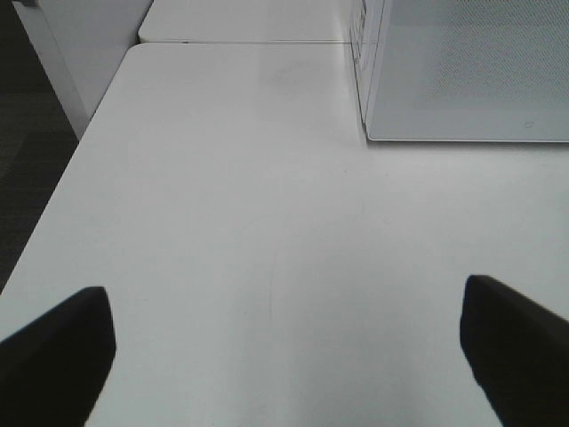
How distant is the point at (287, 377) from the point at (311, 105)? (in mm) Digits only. 360
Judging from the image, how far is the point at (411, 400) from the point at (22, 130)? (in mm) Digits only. 1916
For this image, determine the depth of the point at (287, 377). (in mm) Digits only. 350
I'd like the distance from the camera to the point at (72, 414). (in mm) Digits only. 99
